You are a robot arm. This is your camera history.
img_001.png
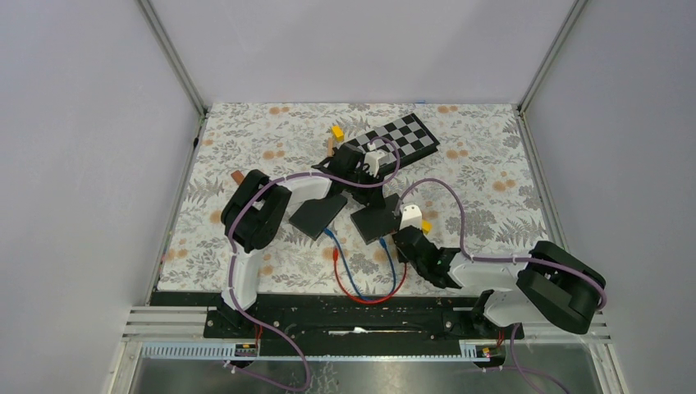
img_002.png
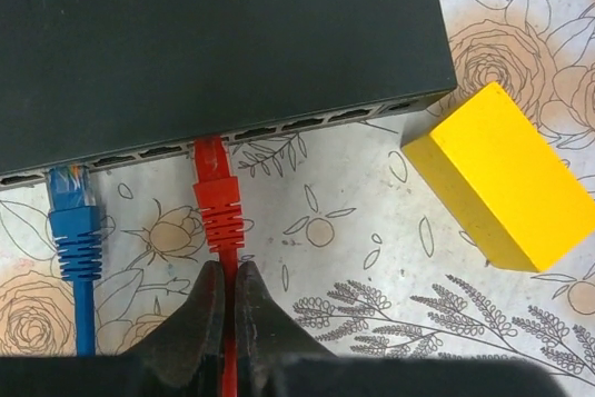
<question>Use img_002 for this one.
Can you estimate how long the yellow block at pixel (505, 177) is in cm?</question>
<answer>Around 5.0 centimetres long.</answer>
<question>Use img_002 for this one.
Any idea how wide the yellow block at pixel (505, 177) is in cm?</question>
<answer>Probably around 3.3 centimetres.</answer>
